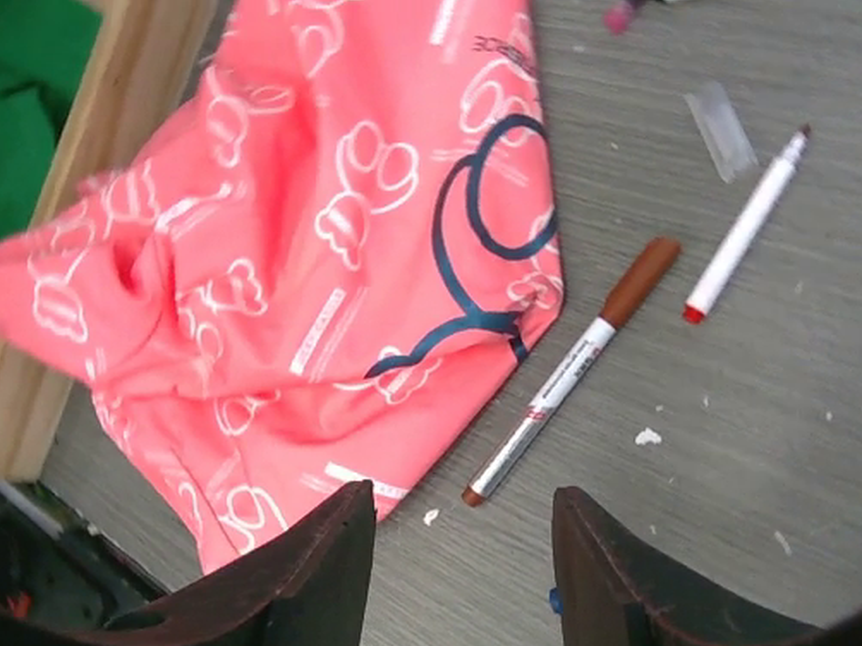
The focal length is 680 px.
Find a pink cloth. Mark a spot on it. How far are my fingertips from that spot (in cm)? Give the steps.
Where the fingertips would meet: at (461, 499), depth ≈ 14.9 cm
Pink cloth: at (287, 303), depth ≈ 30.2 cm
Ahead = object depth - fingertip depth = 30.2 - 14.9 = 15.3 cm
Right of the fingertips ≈ -8.0 cm
Down from the fingertips ≈ -6.9 cm
Total distance = √(ahead² + right² + down²) = √(15.3² + (-8.0)² + (-6.9)²) = 18.6 cm
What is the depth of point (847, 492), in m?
0.246
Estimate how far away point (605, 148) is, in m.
0.301
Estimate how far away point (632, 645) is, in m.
0.075
